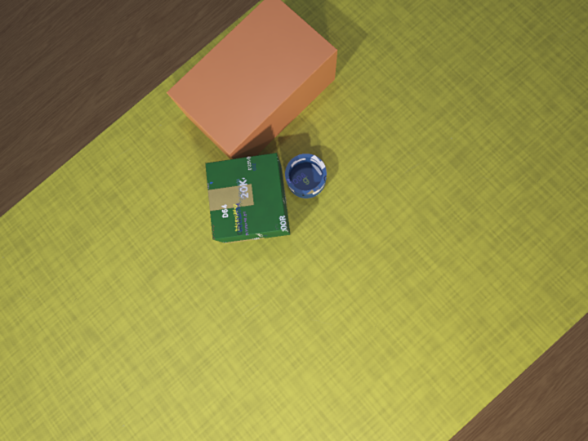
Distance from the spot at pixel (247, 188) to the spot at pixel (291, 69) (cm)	14.8 centimeters
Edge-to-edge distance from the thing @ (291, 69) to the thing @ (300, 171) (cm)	4.4 centimeters
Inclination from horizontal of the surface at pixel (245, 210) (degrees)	0 degrees
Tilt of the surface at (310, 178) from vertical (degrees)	90 degrees
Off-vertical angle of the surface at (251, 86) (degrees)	90 degrees
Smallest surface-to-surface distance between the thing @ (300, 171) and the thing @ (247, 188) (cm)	0.4 centimeters
